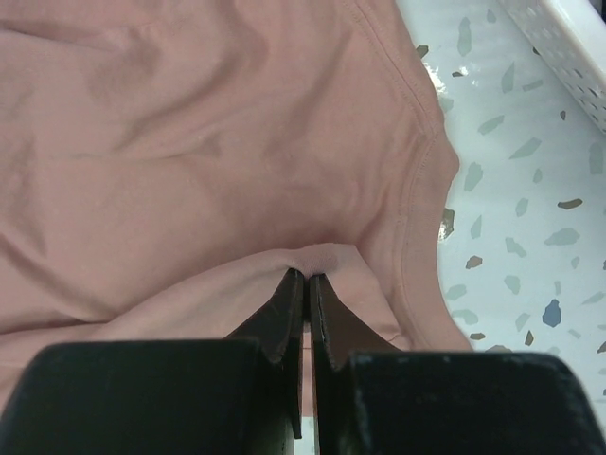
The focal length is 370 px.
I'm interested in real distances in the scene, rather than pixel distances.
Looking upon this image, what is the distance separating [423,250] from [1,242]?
10.91 inches

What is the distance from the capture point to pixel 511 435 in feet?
0.095

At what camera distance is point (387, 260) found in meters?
0.235

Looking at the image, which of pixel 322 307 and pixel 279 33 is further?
pixel 279 33

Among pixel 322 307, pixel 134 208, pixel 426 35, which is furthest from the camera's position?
pixel 134 208

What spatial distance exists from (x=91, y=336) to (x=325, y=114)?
0.220 metres

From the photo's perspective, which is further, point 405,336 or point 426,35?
point 405,336

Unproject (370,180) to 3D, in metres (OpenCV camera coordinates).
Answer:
(0.036, -0.031, 0.222)

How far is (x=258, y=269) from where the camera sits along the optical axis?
215 millimetres

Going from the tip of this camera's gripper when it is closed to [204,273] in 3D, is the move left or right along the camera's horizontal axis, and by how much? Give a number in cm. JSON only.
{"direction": "left", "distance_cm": 6.6}

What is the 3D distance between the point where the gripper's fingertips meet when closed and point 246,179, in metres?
0.097

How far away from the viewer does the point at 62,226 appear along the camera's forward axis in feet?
0.784

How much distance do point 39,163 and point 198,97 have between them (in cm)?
11.0

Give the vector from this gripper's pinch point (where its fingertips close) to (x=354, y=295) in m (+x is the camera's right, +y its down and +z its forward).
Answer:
(0.028, 0.020, 0.077)

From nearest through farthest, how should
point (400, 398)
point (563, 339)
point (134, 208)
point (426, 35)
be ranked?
point (400, 398), point (426, 35), point (134, 208), point (563, 339)

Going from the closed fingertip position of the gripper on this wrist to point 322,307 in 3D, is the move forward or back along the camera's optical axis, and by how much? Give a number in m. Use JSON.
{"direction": "back", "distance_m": 0.048}

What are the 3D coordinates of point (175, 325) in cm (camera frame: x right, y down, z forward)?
(-8.8, 6.0, 24.1)

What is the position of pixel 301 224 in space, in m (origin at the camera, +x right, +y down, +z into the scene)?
(-0.006, -0.006, 0.233)

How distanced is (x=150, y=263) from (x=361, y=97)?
0.170 m

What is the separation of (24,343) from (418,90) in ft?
1.026

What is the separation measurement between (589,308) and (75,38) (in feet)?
1.165

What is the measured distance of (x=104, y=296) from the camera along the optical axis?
10.07 inches

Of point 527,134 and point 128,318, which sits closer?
point 527,134

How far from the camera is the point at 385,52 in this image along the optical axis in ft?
0.646

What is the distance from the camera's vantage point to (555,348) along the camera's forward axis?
10.22 inches

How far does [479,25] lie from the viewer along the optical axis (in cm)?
19.0

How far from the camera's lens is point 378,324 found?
0.777 feet
